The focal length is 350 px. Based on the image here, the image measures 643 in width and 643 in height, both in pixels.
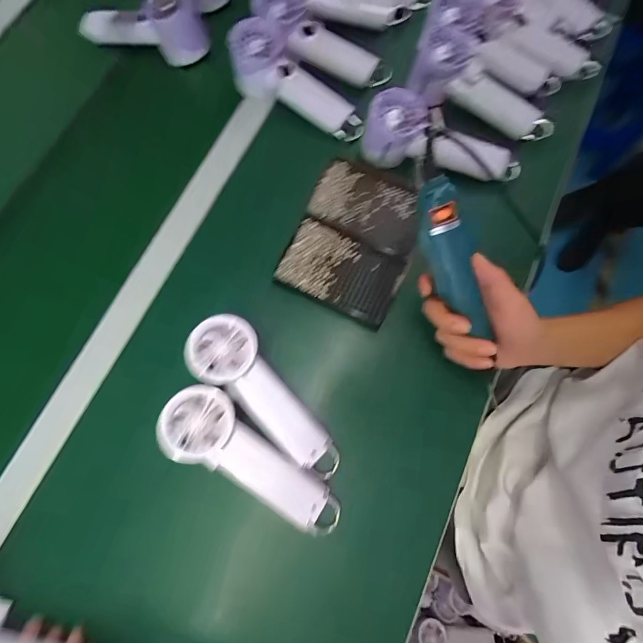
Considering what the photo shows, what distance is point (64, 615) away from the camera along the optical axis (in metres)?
0.355

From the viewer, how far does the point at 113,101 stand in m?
0.573

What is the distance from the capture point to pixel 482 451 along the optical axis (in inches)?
18.46

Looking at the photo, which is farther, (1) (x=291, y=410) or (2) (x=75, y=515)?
(2) (x=75, y=515)

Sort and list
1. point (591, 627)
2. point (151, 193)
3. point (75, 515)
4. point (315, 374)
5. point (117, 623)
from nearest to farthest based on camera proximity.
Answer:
point (591, 627) → point (117, 623) → point (75, 515) → point (151, 193) → point (315, 374)

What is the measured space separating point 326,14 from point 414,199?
1.043ft

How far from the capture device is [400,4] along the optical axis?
53.5 cm

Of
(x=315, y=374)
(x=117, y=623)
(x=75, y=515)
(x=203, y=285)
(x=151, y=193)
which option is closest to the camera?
(x=117, y=623)

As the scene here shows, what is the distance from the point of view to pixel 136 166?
0.668 meters

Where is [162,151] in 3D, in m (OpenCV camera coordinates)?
(-0.291, -0.312, 0.638)

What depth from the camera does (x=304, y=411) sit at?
1.177 feet

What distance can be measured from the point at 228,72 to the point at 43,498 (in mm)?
618

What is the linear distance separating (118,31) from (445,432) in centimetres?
73.7

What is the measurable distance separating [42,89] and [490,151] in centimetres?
70.0

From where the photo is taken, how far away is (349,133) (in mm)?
457

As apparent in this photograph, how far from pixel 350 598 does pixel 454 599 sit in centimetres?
56.0

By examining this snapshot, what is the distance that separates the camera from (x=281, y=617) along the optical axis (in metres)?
0.417

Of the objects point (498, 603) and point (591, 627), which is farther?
point (498, 603)

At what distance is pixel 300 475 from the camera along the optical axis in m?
0.342

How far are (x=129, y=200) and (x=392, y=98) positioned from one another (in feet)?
1.886

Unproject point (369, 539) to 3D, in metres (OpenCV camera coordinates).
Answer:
(0.066, 0.296, 0.474)

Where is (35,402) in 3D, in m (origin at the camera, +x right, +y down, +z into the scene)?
(-0.687, 0.196, 0.839)

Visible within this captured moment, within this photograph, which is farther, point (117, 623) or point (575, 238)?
point (575, 238)
